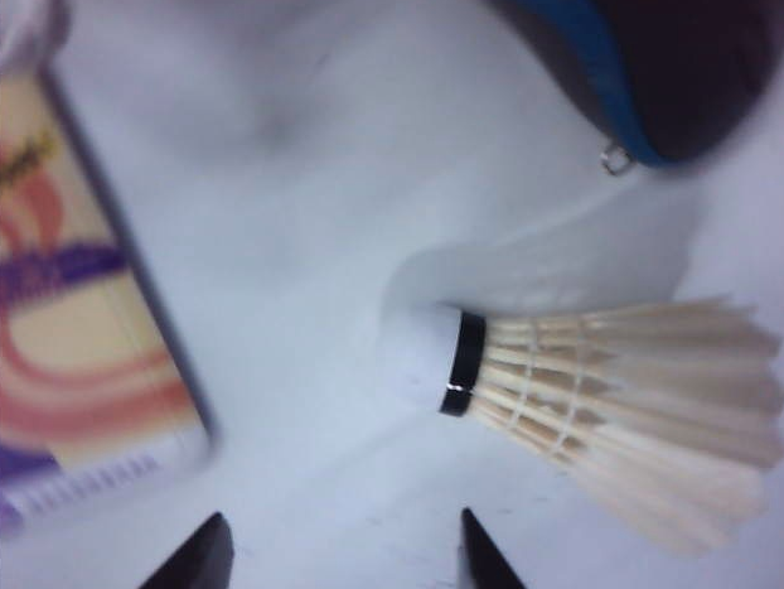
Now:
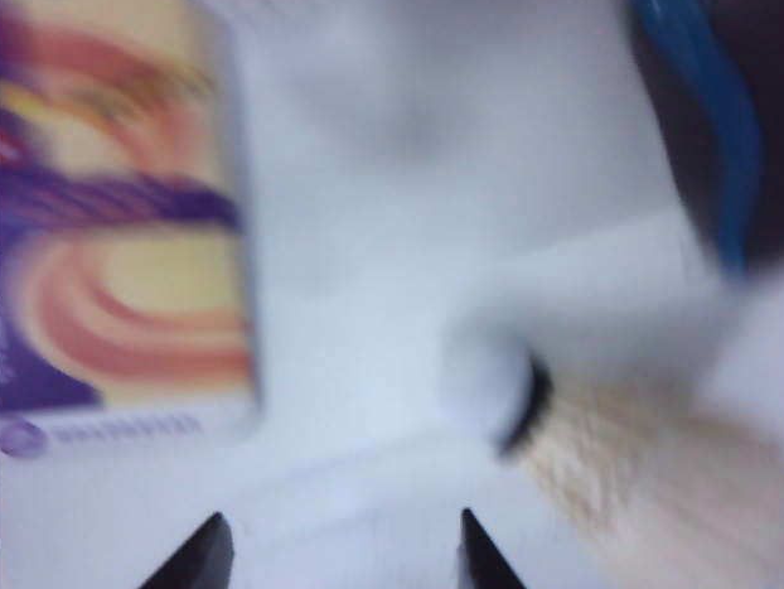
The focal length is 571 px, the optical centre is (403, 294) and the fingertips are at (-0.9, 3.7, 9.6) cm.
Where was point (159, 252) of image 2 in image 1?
[57, 316]
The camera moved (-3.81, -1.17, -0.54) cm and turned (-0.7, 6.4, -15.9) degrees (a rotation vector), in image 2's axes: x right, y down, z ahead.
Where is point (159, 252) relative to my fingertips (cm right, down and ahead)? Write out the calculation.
In image 1: (57, 316)
Lens distortion: small
Without the rotation = (57, 316) rotated by (0.7, -6.4, 15.9) degrees = (-27, 198)
Shift in x = -27 - 159 = -186 px
Pixels from centre = -27 - 403 = -430 px
Depth = (focal length · move right - pixels from centre · move ahead) / shift = (571 · (-3.81) - (-430) · (-0.54)) / (-186) = (-2175.51 - 232.2) / (-186) = -2407.71 / (-186) = 12.9 cm
Right of the camera = (x - centre x) · depth / focal length = (159 - 403) · 12.9 / 571 = -5.5 cm
Down from the camera = (y - centre y) · depth / focal length = (252 - 294) · 12.9 / 571 = -0.9 cm
From the fingertips = (right, down, depth) - fingertips = (-5.5, -0.9, 12.9) - (-0.9, 3.7, 9.6) = (-4.6, -4.6, 3.3) cm
Between the fingers? no
